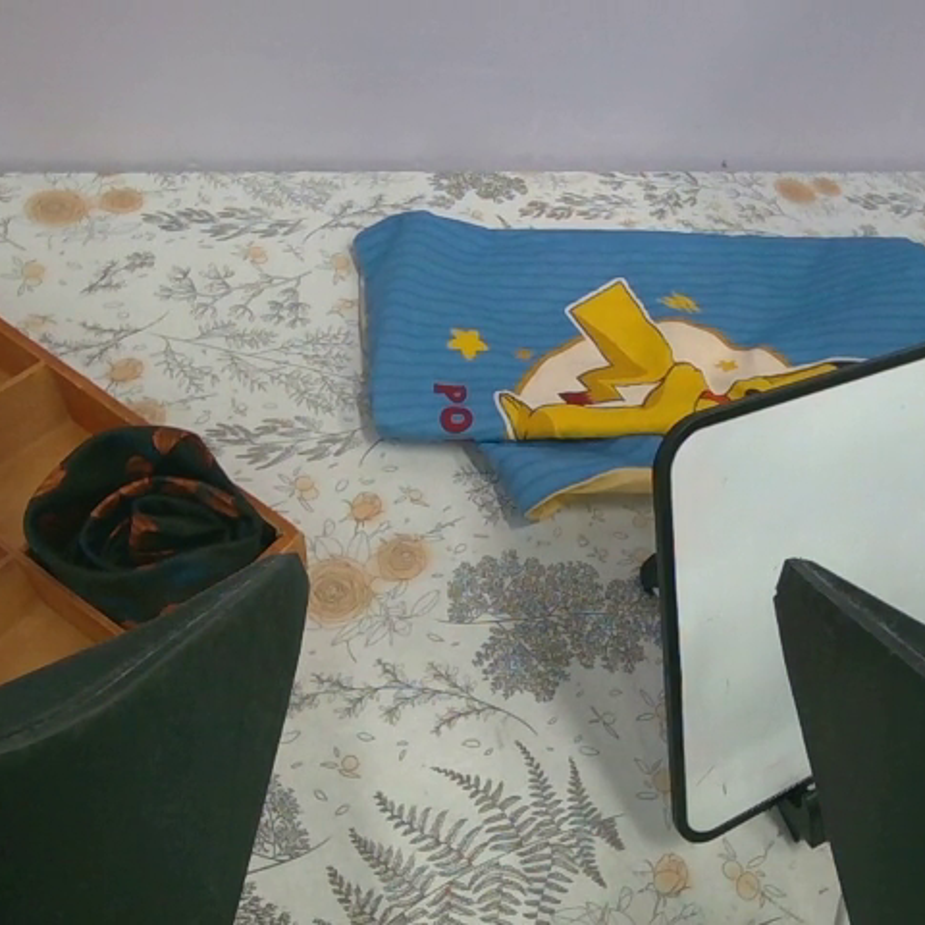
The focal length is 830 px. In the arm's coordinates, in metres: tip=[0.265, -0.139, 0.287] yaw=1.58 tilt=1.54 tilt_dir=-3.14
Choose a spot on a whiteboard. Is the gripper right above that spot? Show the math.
Whiteboard: at (908, 471)
Where the gripper would land: (429, 898)
Error right in the image ≈ 0.185 m
Error up in the image ≈ 0.148 m
Image right, in the arm's axes = (cos(yaw), sin(yaw)) = (cos(1.58), sin(1.58)) = (-0.009, 1.000)
Image up, in the arm's axes = (-sin(yaw), cos(yaw)) = (-1.000, -0.009)
Move = error right × image right + error up × image up = 0.185 × (-0.009, 1.000) + 0.148 × (-1.000, -0.009) = (-0.150, 0.184) m
Target = tip + move = (0.265, -0.139) + (-0.150, 0.184) = (0.115, 0.045) m
Distance to move = √((-0.150)² + 0.184²) = 0.237 m
Lined up (within 0.02 m)? 0.237 ≥ 0.02, so no
